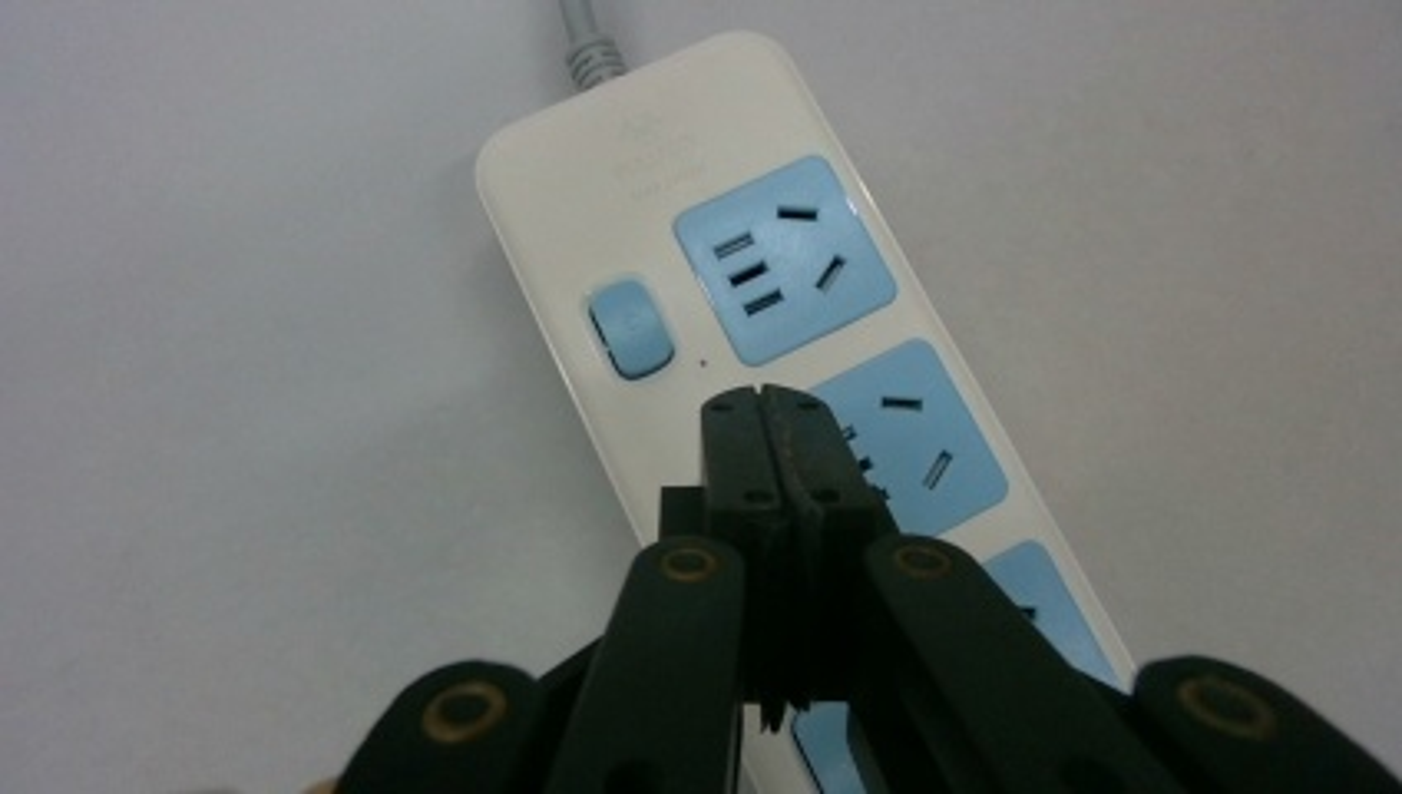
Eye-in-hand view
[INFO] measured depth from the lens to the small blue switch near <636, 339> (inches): 5
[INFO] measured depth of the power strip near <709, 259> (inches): 5
